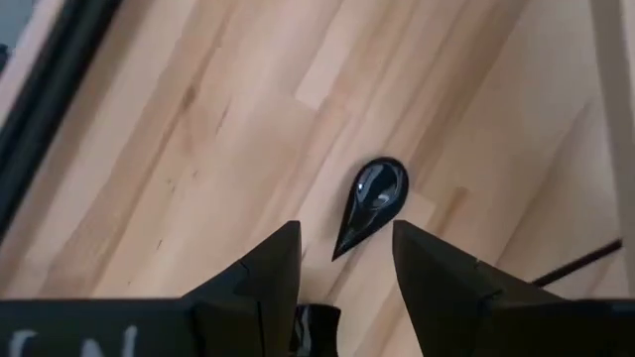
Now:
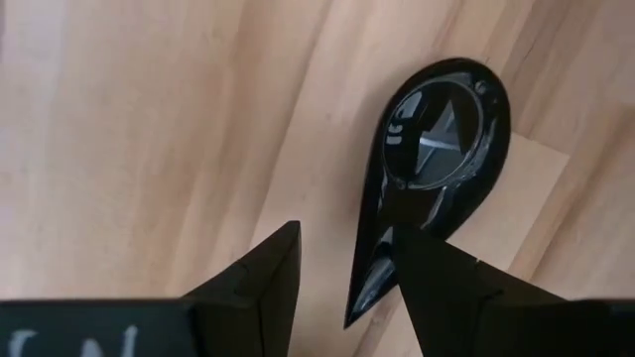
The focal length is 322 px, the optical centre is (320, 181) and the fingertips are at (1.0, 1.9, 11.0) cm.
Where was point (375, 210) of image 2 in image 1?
[352, 214]
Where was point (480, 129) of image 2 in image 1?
[397, 186]
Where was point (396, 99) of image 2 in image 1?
[363, 169]
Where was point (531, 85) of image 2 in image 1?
[419, 171]
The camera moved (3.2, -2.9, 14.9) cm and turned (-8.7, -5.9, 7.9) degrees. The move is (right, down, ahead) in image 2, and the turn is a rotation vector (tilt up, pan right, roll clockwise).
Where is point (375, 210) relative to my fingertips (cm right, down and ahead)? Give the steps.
Match in image 1: (352, 214)
Lens distortion: small
Without the rotation = (352, 214) rotated by (8.7, 5.9, -7.9) degrees = (387, 158)
Shift in y = 158 - 210 = -52 px
Pixels from centre = 158 - 181 = -23 px
Depth = (focal length * move down - pixels from centre * move ahead) / shift = (322 * (-2.9) - (-23) * 14.9) / (-52) = (-933.8 - (-342.7)) / (-52) = -591.1 / (-52) = 11.4 cm
Right of the camera = (x - centre x) * depth / focal length = (375 - 320) * 11.4 / 322 = 1.9 cm
Down from the camera = (y - centre y) * depth / focal length = (210 - 181) * 11.4 / 322 = 1.0 cm
From the fingertips = (right, down, depth) - fingertips = (1.9, 1.0, 11.4) - (1.0, 1.9, 11.0) = (0.9, -0.9, 0.4) cm
Is that point where the fingertips would close? maybe
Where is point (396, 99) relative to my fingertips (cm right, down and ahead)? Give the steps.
Match in image 1: (363, 169)
Lens distortion: small, but the point shifts too little to triangulate reliably
Depth by eye ≈ 10.2 cm
Right of the camera = (x - centre x) * depth / focal length = (396 - 320) * 10.2 / 322 = 2.4 cm
Down from the camera = (y - centre y) * depth / focal length = (99 - 181) * 10.2 / 322 = -2.6 cm
From the fingertips = (right, down, depth) - fingertips = (2.4, -2.6, 10.2) - (1.0, 1.9, 11.0) = (1.4, -4.5, -0.8) cm
Is that point where the fingertips would close? no
